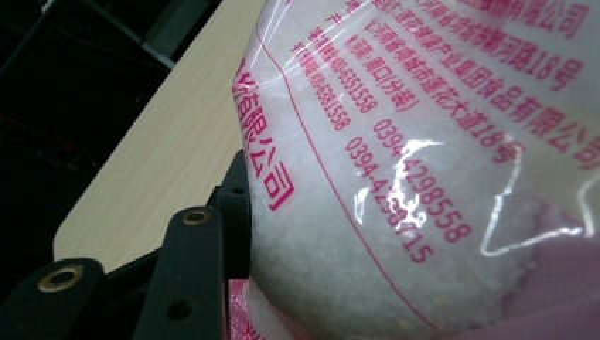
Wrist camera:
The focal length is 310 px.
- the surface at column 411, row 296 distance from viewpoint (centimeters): 5.8
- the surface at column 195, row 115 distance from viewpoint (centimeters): 36.7
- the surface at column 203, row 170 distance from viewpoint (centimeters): 31.1
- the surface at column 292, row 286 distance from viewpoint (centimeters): 7.4
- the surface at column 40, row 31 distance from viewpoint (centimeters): 108.4
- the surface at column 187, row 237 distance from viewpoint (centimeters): 6.9
